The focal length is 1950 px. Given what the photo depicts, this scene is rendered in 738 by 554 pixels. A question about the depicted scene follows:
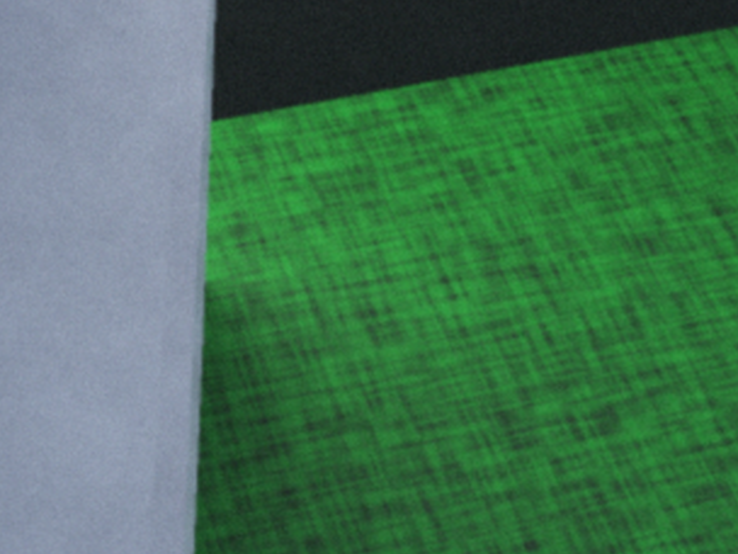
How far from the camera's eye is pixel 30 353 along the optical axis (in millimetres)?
244

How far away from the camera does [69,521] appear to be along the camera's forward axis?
0.228 m

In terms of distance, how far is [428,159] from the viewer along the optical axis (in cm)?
90.0

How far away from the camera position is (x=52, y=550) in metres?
0.225

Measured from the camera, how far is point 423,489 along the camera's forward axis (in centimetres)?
78.1

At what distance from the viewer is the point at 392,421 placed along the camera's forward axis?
80.1 cm

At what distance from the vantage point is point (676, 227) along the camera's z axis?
2.904ft

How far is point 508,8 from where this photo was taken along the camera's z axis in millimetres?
1346

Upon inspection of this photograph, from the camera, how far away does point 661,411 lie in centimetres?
81.7
